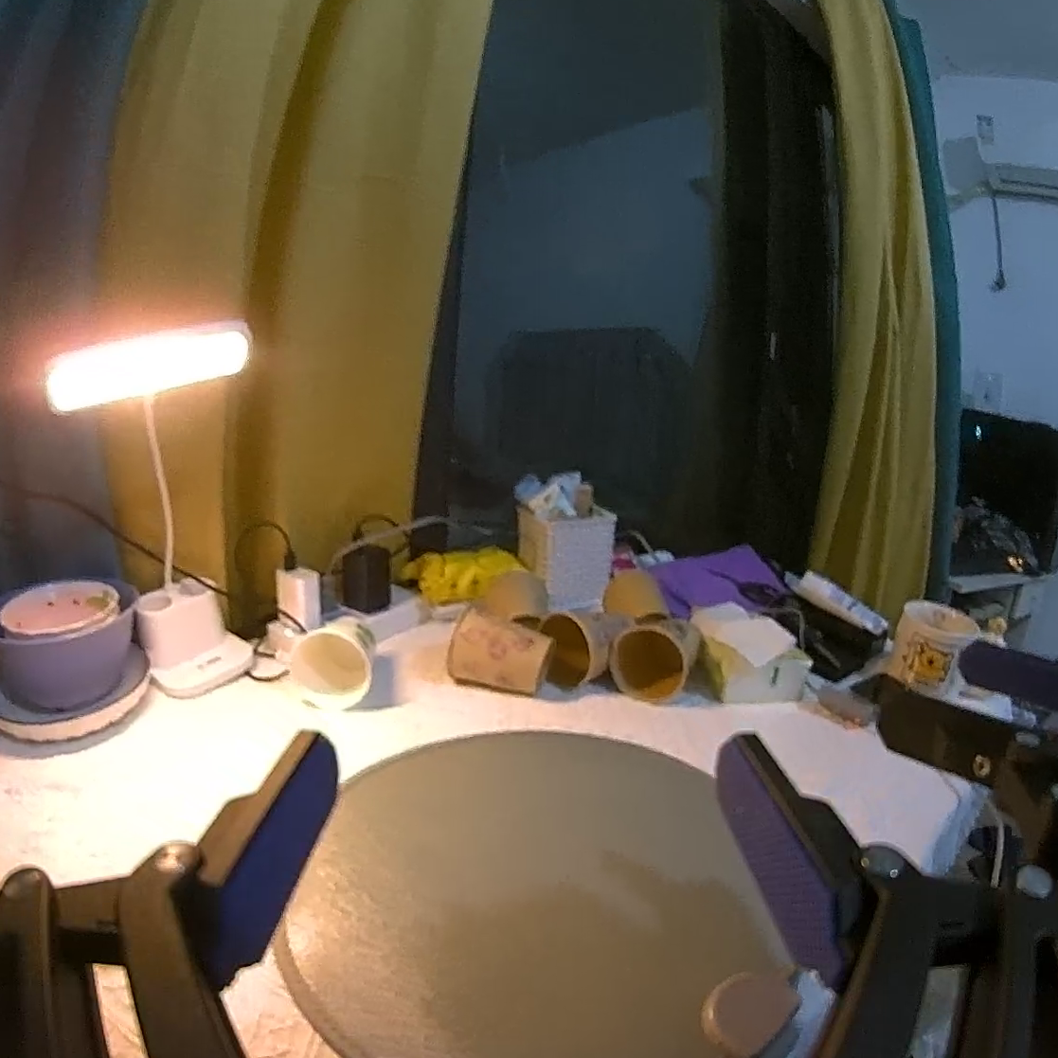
the brown paper cup at column 503, row 655 long side: 88 mm.
the brown paper cup at column 503, row 655 width (real): 61 mm.
measured depth of the white basket: 690 mm.
